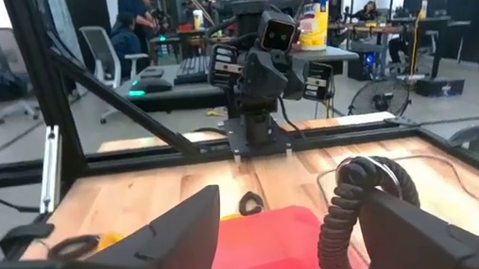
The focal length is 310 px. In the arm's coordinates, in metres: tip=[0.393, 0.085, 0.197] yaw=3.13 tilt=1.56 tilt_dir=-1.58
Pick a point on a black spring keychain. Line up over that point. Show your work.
Black spring keychain: at (350, 222)
Spot straight below the gripper: below the image
Gap right in the image ≈ 0.019 m
Gap up in the image ≈ -0.006 m, after correcting for the viewing angle (in raw pixels, the point is above the landing spot)
Image right, in the arm's axes = (cos(yaw), sin(yaw)) = (cos(3.13), sin(3.13)) = (-1.000, 0.012)
Image up, in the arm's axes = (-sin(yaw), cos(yaw)) = (-0.012, -1.000)
Move = gap right × image right + gap up × image up = 0.019 × (-1.000, 0.012) + (-0.006) × (-0.012, -1.000) = (-0.019, 0.006) m
Goal = tip + move = (0.393, 0.085) + (-0.019, 0.006) = (0.374, 0.091) m
Distance to move = √((-0.019)² + 0.006²) = 0.01992 m
Lined up already (within 0.02 m)? 0.01992 < 0.02, so yes
